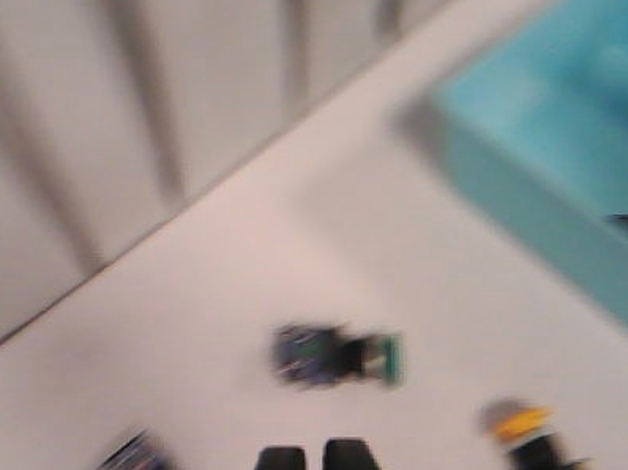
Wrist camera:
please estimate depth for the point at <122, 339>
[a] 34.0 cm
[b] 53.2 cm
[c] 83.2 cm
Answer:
[b]
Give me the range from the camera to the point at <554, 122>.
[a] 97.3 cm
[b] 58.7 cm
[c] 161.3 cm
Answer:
[b]
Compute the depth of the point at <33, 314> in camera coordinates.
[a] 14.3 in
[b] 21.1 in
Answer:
[b]
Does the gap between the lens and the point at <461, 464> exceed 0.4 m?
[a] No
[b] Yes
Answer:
[b]
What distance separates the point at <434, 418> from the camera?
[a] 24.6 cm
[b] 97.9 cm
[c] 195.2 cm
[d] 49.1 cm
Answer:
[d]
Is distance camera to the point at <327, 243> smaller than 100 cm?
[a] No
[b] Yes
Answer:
[b]
